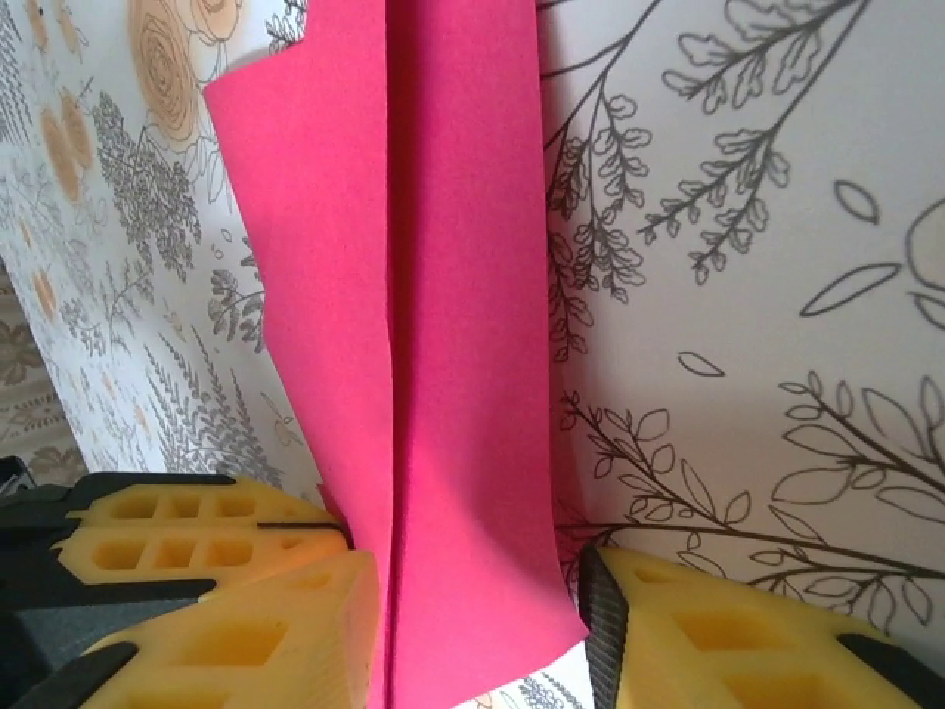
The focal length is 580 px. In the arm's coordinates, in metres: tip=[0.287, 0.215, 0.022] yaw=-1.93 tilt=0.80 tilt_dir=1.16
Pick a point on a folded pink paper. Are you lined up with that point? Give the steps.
Folded pink paper: pixel (445, 325)
Where the gripper would land if lowered straight down: (518, 548)
Gap right in the image ≈ -0.015 m
Gap up in the image ≈ 0.037 m
Image right, in the arm's axes = (cos(yaw), sin(yaw)) = (cos(-1.93), sin(-1.93)) = (-0.352, -0.936)
Image up, in the arm's axes = (-sin(yaw), cos(yaw)) = (0.936, -0.352)
Move = gap right × image right + gap up × image up = -0.015 × (-0.352, -0.936) + 0.037 × (0.936, -0.352) = (0.040, 0.001) m
Target = tip + move = (0.287, 0.215) + (0.040, 0.001) = (0.327, 0.216) m
Length of the move = √(0.040² + 0.001²) = 0.040 m
Lined up (within 0.02 m)? 0.040 ≥ 0.02, so no
